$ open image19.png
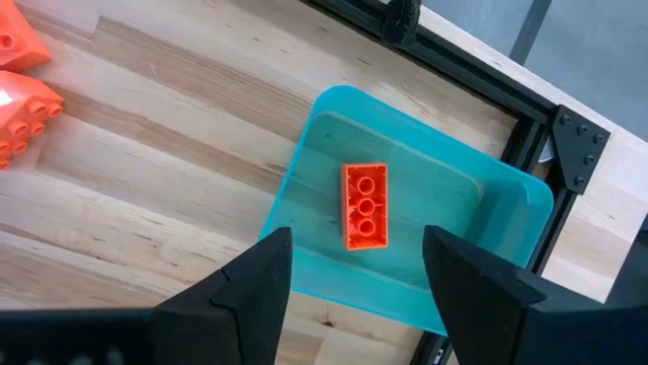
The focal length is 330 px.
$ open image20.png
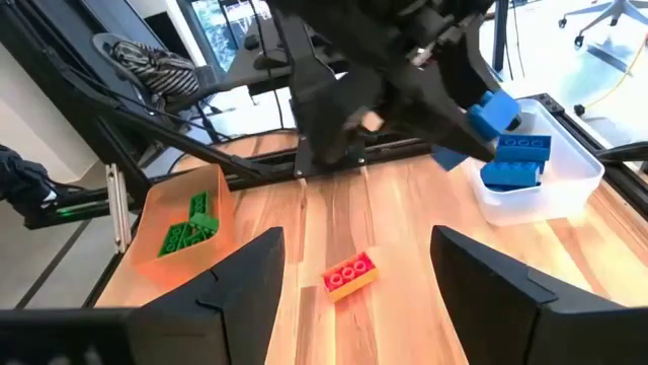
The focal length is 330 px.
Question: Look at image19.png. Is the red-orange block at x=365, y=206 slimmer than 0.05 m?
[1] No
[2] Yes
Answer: 2

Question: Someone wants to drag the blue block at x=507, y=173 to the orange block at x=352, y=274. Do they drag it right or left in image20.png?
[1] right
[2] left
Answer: 2

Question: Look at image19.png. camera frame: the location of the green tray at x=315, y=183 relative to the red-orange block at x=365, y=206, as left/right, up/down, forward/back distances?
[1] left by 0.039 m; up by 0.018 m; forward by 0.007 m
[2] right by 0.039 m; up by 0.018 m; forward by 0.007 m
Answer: 1

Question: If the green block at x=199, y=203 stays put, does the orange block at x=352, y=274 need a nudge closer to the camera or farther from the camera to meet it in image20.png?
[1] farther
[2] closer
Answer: 1

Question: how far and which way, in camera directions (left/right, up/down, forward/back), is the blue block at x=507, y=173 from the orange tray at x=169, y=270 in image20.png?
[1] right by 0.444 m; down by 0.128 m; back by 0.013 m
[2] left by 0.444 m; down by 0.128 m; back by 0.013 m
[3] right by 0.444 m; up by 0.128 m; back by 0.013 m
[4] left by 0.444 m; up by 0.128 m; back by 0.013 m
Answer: 3

